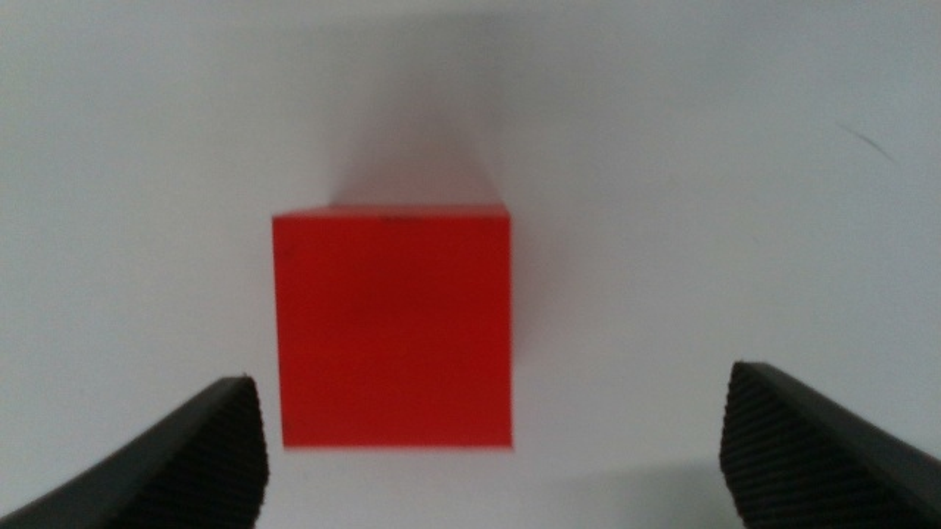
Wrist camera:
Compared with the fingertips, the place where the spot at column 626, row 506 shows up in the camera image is lower.
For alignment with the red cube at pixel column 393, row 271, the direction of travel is left.
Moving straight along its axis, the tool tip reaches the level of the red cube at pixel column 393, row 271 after 0.022m.
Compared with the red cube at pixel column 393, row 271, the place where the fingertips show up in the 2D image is lower.
